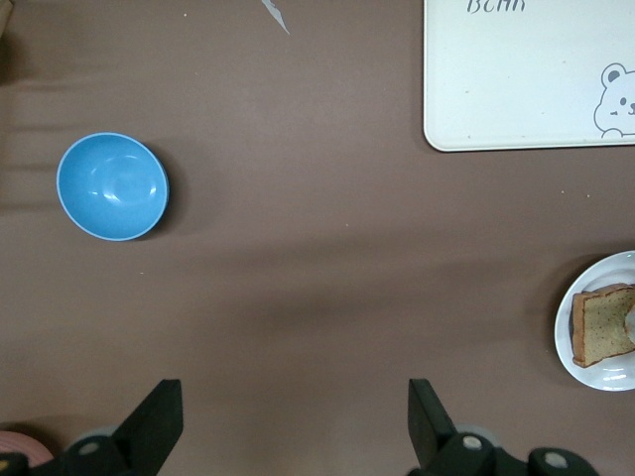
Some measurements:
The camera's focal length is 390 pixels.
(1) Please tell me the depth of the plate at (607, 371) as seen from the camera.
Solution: 59.6 cm.
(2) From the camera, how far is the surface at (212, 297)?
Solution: 56.2 cm.
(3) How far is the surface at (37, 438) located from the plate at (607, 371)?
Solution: 89.4 cm.
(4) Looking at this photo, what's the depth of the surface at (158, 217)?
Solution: 49.5 cm.
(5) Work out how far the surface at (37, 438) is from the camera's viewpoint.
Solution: 59.0 cm.
